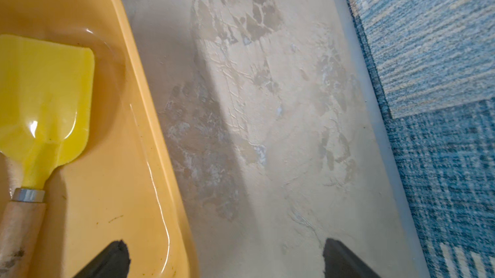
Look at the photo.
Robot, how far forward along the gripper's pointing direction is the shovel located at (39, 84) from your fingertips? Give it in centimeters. 9.5
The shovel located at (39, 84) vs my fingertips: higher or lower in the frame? higher
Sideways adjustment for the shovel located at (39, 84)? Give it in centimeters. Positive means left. +13.7
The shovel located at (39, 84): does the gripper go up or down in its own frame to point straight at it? up
